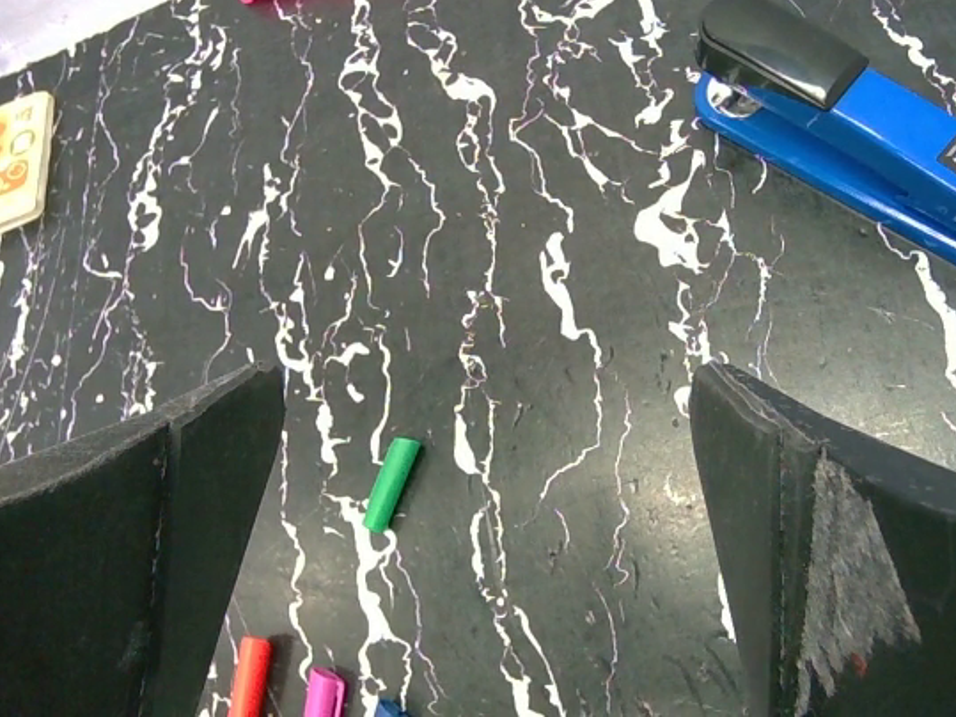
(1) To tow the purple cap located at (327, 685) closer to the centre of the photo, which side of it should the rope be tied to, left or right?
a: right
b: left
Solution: a
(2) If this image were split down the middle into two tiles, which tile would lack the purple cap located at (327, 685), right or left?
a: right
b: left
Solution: a
